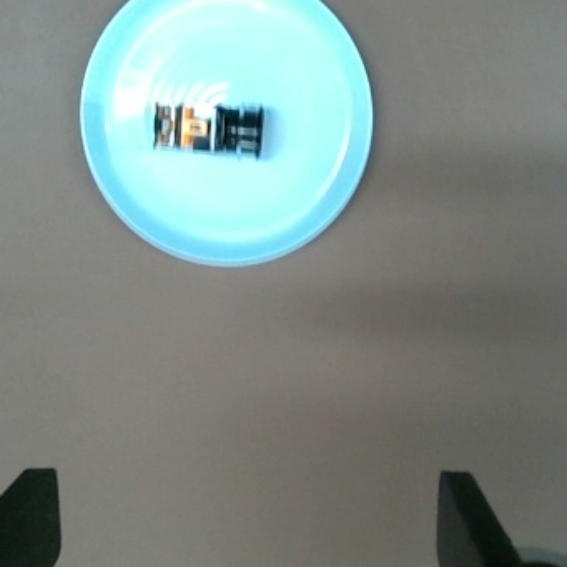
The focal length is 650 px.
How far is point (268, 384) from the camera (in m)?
0.460
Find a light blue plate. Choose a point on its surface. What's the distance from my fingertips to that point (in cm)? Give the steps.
Where the fingertips would meet: pixel (249, 506), depth ≈ 16.4 cm
Light blue plate: pixel (215, 32), depth ≈ 40.5 cm
Ahead = object depth − fingertip depth = 40.5 − 16.4 = 24.1 cm
Right of the fingertips ≈ -3.6 cm
Down from the fingertips ≈ -20.8 cm
Distance = √(ahead² + right² + down²) = √(24.1² + (-3.6)² + (-20.8)²) = 32.0 cm
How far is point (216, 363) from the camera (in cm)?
45.7
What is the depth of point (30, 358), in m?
0.458
